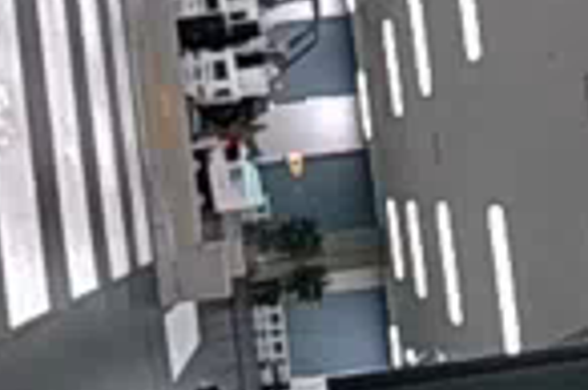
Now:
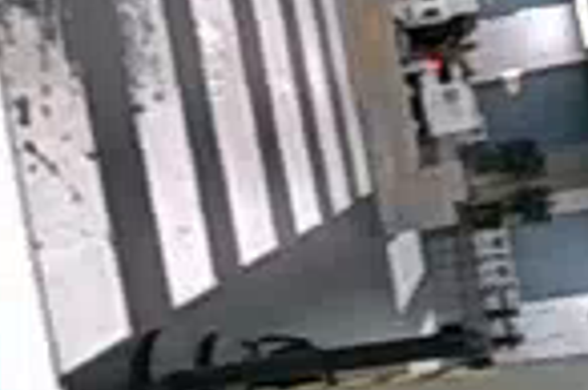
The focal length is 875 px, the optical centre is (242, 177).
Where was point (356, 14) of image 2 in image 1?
[149, 87]
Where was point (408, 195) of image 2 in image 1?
[189, 267]
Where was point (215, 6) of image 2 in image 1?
[4, 65]
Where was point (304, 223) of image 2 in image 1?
[79, 287]
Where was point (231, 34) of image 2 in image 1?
[18, 95]
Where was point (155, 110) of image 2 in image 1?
out of view
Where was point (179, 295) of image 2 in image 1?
out of view
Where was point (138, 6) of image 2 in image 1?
out of view
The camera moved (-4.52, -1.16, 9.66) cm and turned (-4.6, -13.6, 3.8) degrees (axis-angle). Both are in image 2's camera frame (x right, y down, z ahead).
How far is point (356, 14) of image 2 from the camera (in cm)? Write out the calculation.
In image 1: (149, 87)
Lens distortion: small
Without the rotation = (149, 87) rotated by (4.6, 13.6, -3.8) degrees = (350, 14)
Disparity in x = 350 - 356 = -6 px, too small to triangulate
Depth ≈ 732.3 cm
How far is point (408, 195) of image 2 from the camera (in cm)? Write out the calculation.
In image 1: (189, 267)
Lens distortion: small
Without the rotation = (189, 267) rotated by (4.6, 13.6, -3.8) degrees = (402, 193)
Disparity in x = 402 - 408 = -6 px, too small to triangulate
Depth ≈ 729.0 cm
